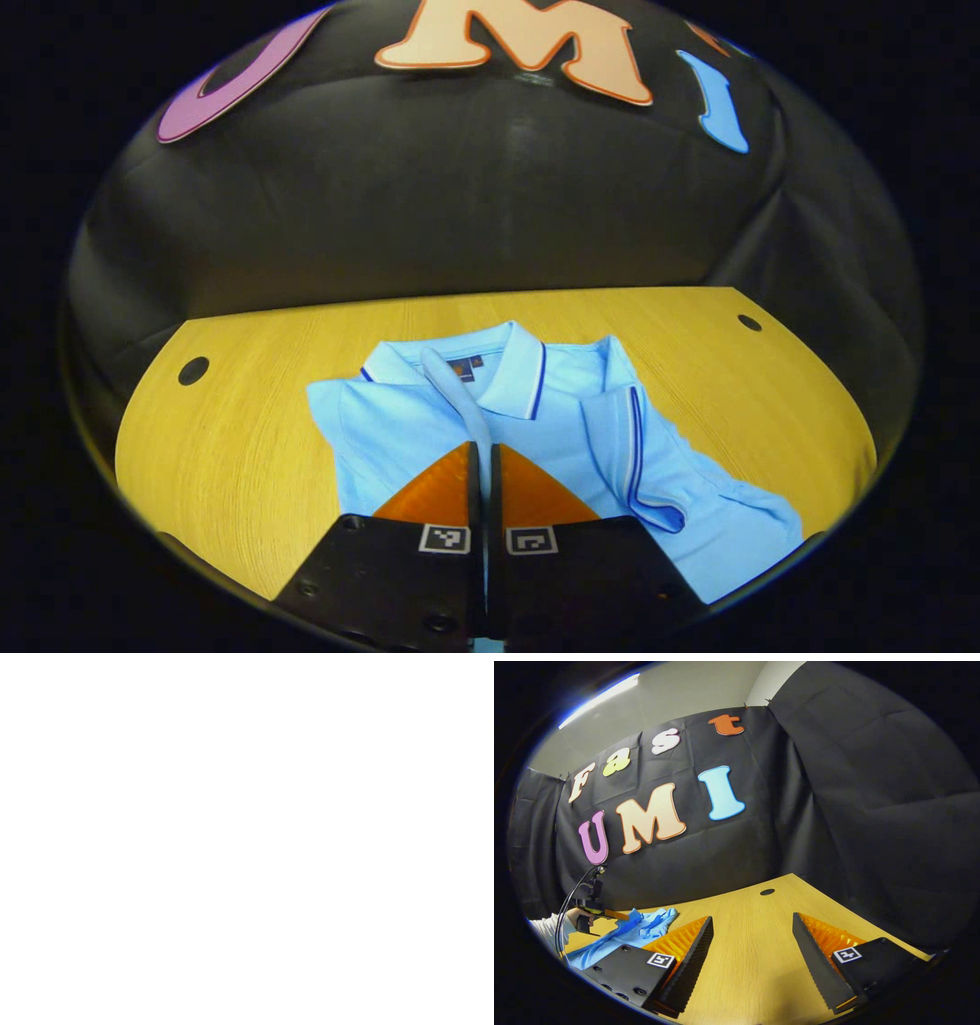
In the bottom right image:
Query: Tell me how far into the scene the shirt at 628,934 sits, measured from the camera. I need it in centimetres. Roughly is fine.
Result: 39 cm
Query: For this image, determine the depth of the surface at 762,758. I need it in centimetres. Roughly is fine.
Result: 74 cm
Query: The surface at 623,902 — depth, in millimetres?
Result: 710 mm
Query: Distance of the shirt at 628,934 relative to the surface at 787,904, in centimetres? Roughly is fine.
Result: 56 cm
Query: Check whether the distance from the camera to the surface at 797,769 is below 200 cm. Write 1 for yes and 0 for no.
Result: 1
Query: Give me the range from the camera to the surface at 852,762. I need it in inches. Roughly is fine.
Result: 17 in
